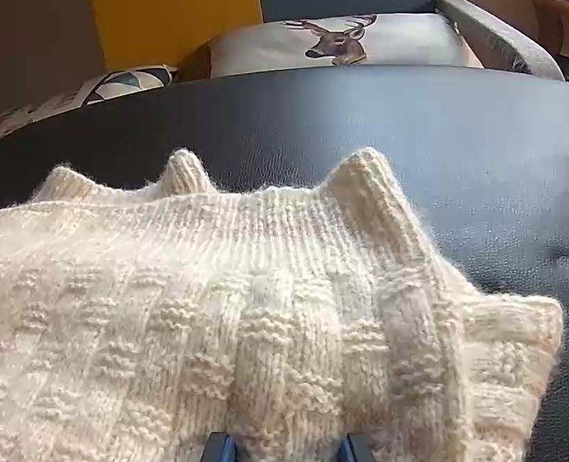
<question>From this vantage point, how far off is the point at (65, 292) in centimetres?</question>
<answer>15.1 centimetres</answer>
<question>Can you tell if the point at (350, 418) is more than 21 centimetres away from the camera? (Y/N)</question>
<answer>N</answer>
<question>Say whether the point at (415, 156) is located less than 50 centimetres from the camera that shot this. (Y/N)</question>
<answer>Y</answer>
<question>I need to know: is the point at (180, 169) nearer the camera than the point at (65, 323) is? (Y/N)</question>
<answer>N</answer>
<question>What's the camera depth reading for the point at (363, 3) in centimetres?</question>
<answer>85.1 centimetres</answer>
